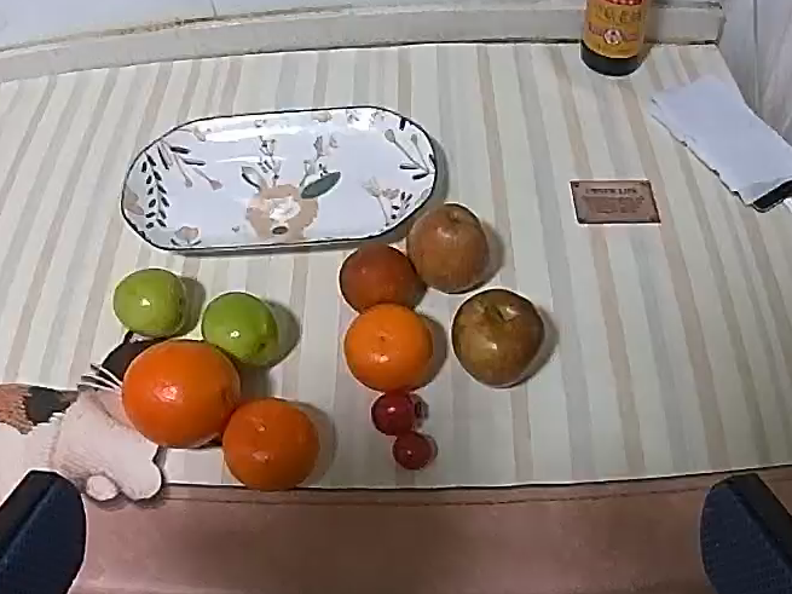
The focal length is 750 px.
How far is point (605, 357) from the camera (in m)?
0.54
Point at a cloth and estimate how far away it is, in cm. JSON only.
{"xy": [707, 111], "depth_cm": 66.8}
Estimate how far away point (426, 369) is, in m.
0.52
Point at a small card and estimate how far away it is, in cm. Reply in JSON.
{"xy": [600, 200], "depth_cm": 63.0}
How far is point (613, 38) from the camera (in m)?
0.69
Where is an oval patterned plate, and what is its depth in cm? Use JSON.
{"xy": [284, 178], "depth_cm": 65.4}
